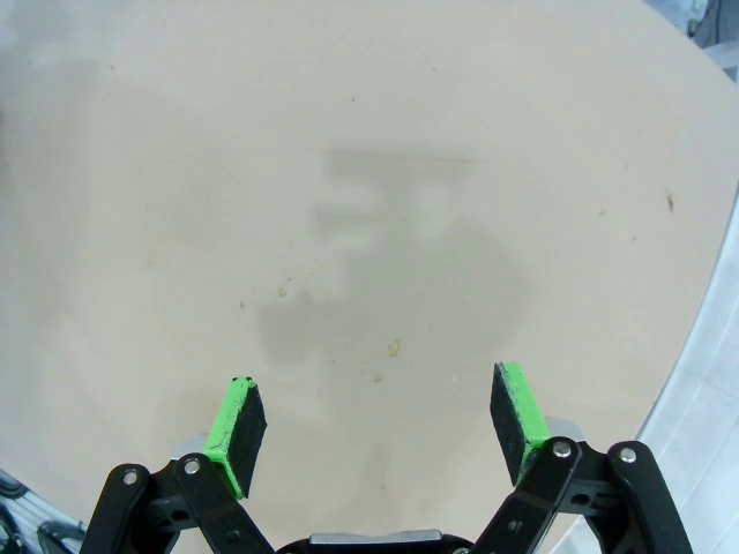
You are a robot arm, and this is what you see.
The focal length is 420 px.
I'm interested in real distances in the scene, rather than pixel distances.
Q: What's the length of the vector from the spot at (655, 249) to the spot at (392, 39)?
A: 23.6 centimetres
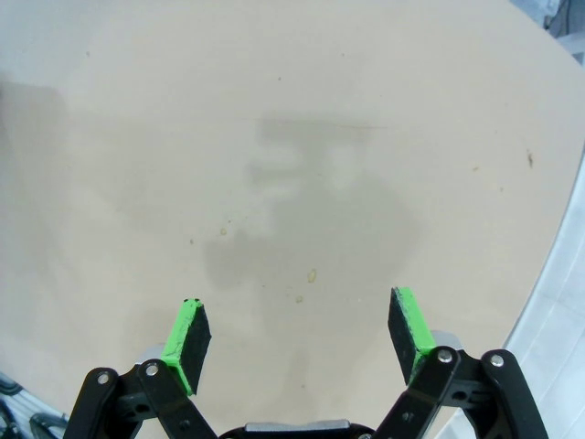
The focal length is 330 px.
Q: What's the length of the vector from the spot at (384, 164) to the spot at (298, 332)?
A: 15.7 centimetres
